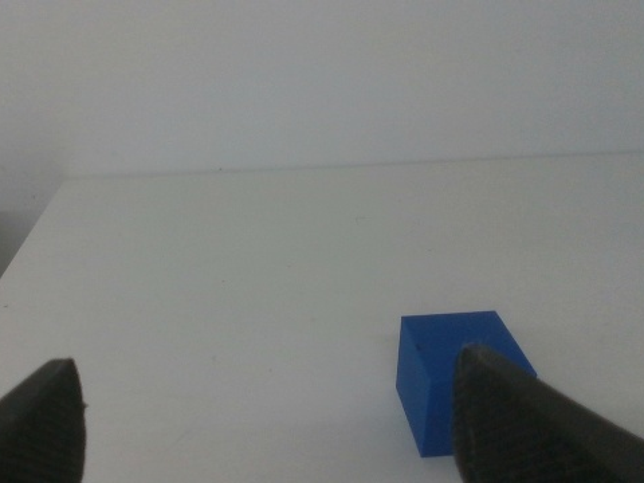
Prompt: gripper to the blue cube: go left or go right?
Response: Relative to the end effector, the blue cube falls on the right.

Prompt: What's the approach-axis offset to the blue cube from the fingertips?
Response: Looking down the gripper's axis, the fingertips are behind the blue cube by 6.6 inches.

